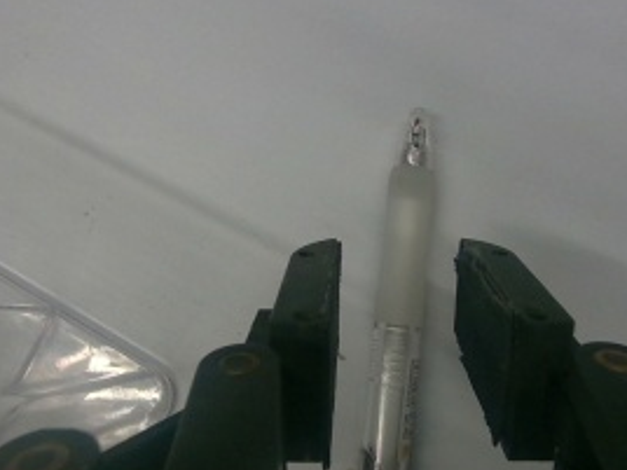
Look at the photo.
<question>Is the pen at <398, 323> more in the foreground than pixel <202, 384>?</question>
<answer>no</answer>
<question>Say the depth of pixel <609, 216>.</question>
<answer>roughly 11.5 cm</answer>
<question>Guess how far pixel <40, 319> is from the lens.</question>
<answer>roughly 14.7 cm</answer>
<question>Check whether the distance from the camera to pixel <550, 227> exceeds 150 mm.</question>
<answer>no</answer>
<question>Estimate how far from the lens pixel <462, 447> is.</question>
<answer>roughly 11.7 cm</answer>
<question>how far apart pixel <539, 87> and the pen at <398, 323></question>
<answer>roughly 6.8 cm</answer>
